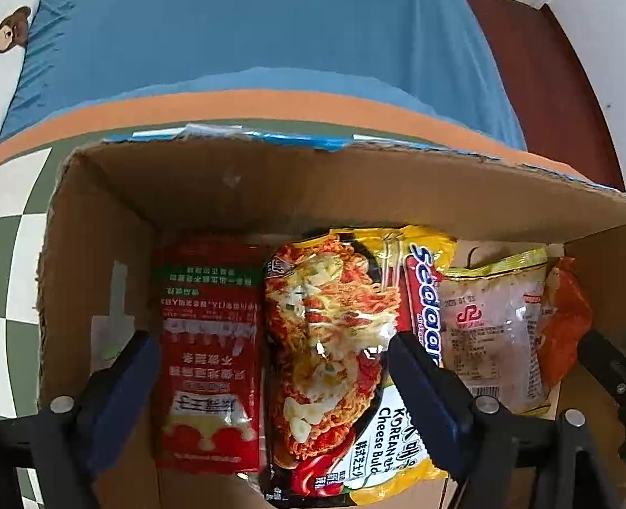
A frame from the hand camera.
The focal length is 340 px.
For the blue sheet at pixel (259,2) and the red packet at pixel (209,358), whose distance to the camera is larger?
the blue sheet

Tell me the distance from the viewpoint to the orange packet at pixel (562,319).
approx. 22.9 cm

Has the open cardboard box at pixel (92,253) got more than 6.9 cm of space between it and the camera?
yes

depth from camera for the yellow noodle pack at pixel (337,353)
approx. 18.8 cm

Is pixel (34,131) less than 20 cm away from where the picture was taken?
no

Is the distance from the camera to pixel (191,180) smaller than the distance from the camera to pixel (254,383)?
yes

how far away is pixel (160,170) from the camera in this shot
approx. 13.2 cm

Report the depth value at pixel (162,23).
approx. 73.2 cm

